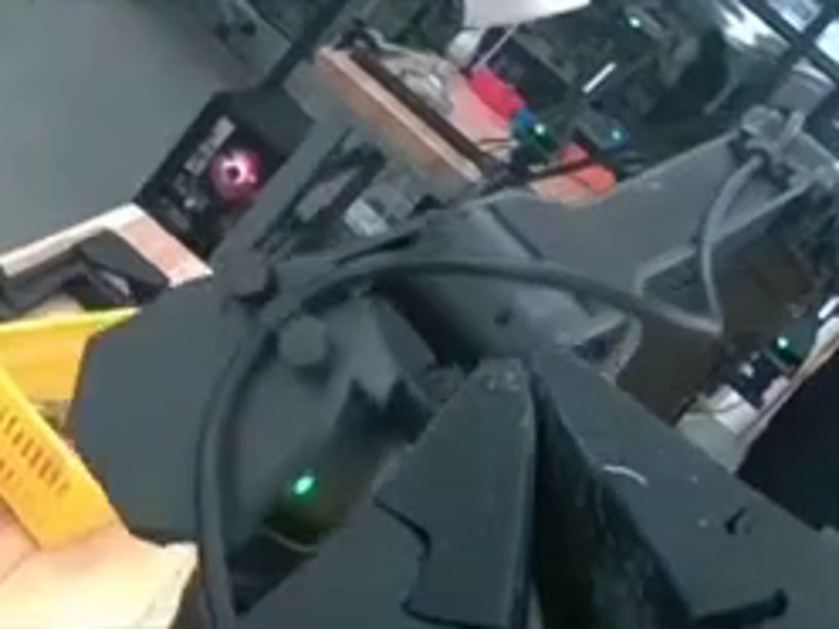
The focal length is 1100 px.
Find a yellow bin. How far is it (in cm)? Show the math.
Position in the image: (15, 377)
Opposite edges: (25, 527), (46, 318)
Size in pixels = sqrt((46 - 25)**2 + (527 - 318)**2) = 210 px
Real size ~ 11.4 cm
Depth = focal length * real size / size in pixels = 1100 * 11.4 / 210 = 59.7 cm
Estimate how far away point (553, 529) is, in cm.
8.8
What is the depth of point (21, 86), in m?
3.38
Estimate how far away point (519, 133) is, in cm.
240.2
